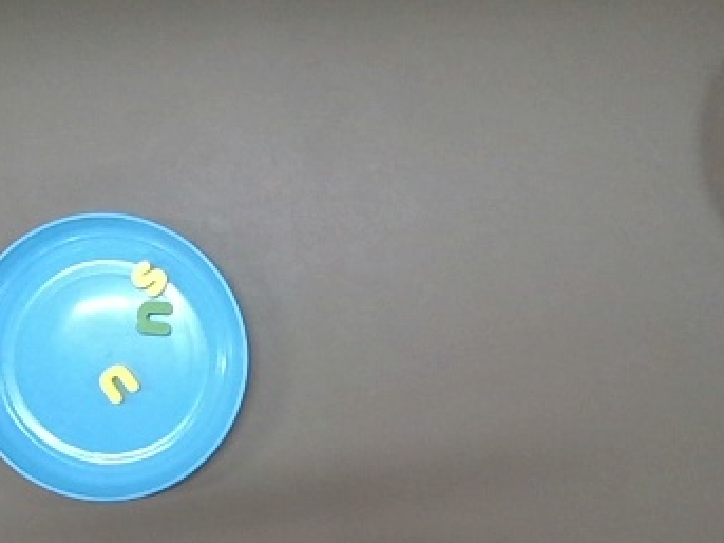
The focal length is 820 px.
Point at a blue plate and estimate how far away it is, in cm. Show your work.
Location: (43, 370)
Edge pixels: (104, 214), (104, 501)
Size in pixels = 501 − 214 = 287 px
Real size ≈ 19.9 cm
Distance = focal length × real size / size in pixels = 820 × 19.9 / 287 = 56.9 cm
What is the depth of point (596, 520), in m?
0.592
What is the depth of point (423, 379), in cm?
58.6
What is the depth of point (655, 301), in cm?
58.2
